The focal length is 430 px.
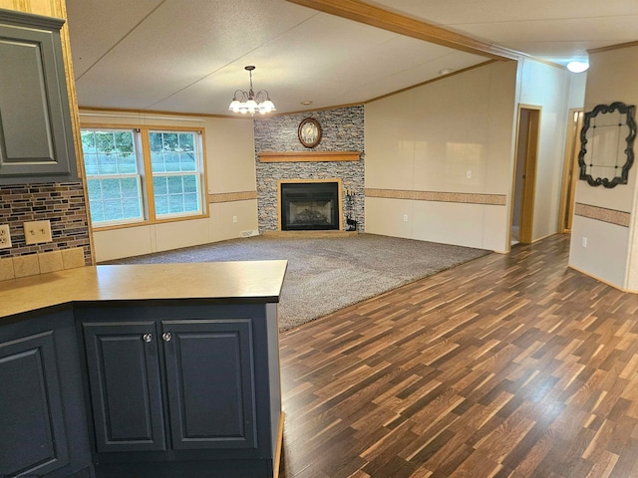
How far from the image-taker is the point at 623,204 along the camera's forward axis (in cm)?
452

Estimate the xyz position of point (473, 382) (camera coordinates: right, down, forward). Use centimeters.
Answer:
(101, 95, 282)

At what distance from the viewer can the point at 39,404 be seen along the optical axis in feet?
6.00

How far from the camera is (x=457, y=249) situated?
6.64 m

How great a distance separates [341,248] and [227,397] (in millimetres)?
5117

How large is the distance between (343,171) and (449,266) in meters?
3.29

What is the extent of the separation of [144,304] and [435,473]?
5.09ft

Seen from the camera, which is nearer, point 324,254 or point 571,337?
point 571,337

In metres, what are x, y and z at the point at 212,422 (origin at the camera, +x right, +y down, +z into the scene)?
(-0.49, 0.84, 1.96)

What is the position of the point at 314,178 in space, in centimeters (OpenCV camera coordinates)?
(-9, -116, 827)

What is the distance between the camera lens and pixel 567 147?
7.23 metres

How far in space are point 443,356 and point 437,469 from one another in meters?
1.22

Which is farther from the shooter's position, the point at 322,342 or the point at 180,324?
the point at 322,342

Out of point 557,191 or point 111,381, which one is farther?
point 557,191

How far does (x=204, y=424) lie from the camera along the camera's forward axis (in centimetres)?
196

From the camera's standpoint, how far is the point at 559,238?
7199mm

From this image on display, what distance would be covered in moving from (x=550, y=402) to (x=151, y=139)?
6.56 metres

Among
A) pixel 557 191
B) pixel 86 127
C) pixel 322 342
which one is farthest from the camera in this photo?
pixel 557 191

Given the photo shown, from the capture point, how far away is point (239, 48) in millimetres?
3971

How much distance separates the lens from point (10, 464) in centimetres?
179

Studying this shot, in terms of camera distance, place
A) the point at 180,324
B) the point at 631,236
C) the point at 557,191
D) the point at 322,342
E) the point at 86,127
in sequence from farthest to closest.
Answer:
the point at 557,191, the point at 86,127, the point at 631,236, the point at 322,342, the point at 180,324

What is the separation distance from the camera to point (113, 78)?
15.1 feet

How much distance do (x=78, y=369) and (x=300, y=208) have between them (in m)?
6.63
